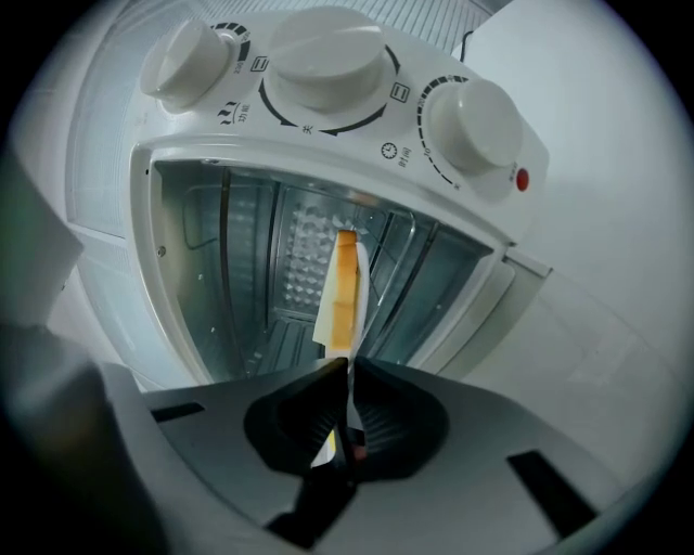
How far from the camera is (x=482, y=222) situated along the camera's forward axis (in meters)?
0.089

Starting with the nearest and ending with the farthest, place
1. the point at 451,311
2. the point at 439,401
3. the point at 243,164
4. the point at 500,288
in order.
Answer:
the point at 439,401
the point at 243,164
the point at 500,288
the point at 451,311

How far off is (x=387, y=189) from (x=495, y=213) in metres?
0.079

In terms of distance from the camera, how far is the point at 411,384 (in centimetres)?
6.2

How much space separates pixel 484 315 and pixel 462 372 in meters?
0.059

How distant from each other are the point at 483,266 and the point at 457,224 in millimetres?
50

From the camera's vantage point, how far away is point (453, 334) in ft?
0.449

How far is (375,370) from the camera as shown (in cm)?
8.2

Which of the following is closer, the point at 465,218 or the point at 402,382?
the point at 402,382

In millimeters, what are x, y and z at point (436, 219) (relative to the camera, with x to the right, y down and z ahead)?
(52, -33, 87)

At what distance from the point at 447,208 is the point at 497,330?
0.109m

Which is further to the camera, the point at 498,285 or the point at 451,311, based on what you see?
the point at 451,311

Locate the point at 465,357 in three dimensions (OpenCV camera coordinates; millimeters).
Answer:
(112, 78, 128)

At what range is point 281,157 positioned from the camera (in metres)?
0.067

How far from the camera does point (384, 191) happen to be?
0.257 feet

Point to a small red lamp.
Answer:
(522, 181)

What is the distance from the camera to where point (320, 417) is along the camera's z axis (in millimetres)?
72

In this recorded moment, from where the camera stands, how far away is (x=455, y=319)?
13.2 cm
